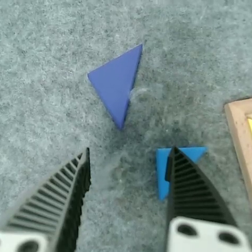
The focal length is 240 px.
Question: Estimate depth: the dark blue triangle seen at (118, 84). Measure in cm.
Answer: About 17.2 centimetres from the camera.

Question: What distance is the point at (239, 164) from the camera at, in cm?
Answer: Roughly 17.1 centimetres from the viewpoint.

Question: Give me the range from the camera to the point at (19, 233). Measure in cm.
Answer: Approximately 7.0 centimetres.

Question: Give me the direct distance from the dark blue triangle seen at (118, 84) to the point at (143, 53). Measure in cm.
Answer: They're about 3.6 centimetres apart.

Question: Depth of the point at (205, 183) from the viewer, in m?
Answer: Roughly 0.097 metres.

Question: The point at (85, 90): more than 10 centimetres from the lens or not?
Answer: Yes.

